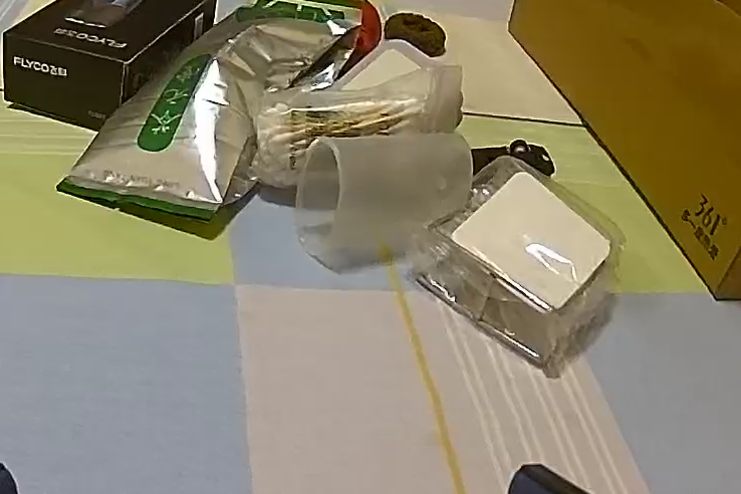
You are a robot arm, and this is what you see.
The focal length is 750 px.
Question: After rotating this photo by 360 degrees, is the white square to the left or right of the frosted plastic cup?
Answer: right

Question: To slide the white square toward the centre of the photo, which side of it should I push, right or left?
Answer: right

